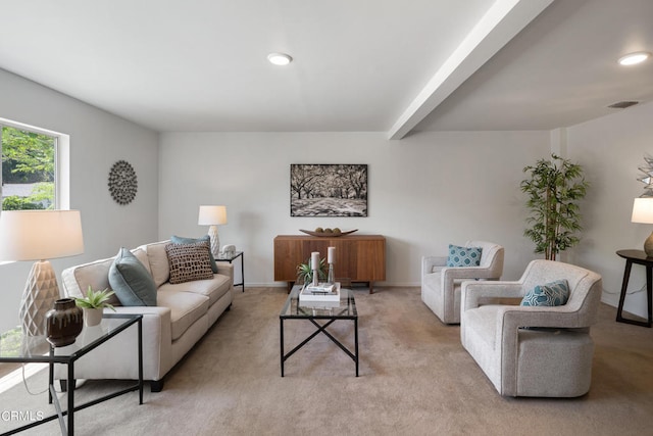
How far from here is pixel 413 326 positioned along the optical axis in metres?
3.39

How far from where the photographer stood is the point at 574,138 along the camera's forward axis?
4.64 meters

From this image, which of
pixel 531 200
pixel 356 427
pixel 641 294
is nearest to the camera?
pixel 356 427

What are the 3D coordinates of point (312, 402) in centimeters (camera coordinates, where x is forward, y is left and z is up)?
(207, 9, -118)

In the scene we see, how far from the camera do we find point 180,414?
6.45 feet

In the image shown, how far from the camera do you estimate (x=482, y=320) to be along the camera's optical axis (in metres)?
2.50

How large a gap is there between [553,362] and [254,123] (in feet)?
13.4

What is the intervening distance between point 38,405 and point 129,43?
244 cm

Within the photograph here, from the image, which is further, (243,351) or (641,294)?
(641,294)

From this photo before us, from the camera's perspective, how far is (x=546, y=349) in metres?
2.06

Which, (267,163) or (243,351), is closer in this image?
(243,351)

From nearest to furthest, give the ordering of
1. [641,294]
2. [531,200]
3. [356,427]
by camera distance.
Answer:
[356,427] → [641,294] → [531,200]

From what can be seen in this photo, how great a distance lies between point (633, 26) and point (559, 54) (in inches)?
16.6

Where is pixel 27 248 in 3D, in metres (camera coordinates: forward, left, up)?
(1.72, 1.59, -0.16)

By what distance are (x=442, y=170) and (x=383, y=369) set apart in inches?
135

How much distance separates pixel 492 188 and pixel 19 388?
564 cm

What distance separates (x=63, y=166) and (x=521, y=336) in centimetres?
446

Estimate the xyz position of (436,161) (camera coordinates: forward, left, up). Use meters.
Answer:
(5.02, -1.69, 0.87)

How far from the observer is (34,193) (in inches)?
124

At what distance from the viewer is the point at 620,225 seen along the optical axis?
3990mm

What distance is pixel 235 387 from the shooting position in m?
2.25

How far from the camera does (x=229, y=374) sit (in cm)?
242

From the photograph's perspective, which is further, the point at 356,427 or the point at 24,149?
the point at 24,149
